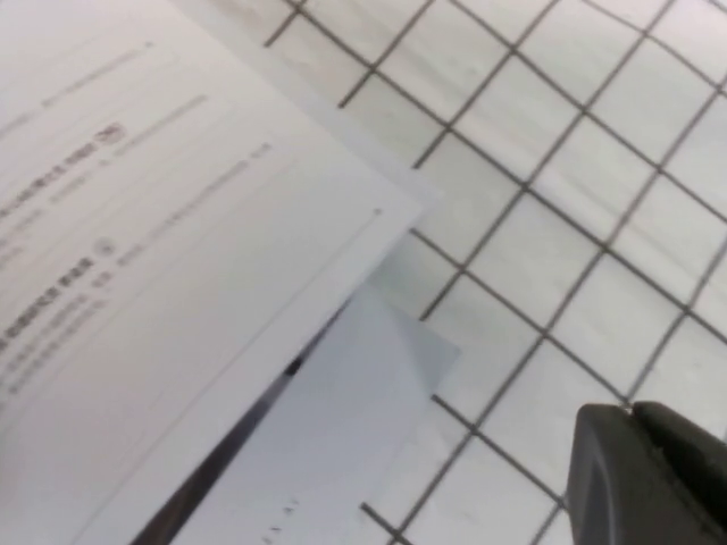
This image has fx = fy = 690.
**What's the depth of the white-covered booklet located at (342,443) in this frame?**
I'd estimate 269 millimeters.

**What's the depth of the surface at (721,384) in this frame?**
I'd estimate 302 millimeters.

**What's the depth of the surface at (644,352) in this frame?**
I'd estimate 300 millimeters.

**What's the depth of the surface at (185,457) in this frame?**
I'd estimate 238 millimeters.

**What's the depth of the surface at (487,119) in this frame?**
I'd estimate 320 millimeters.

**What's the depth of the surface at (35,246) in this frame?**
I'd estimate 252 millimeters.

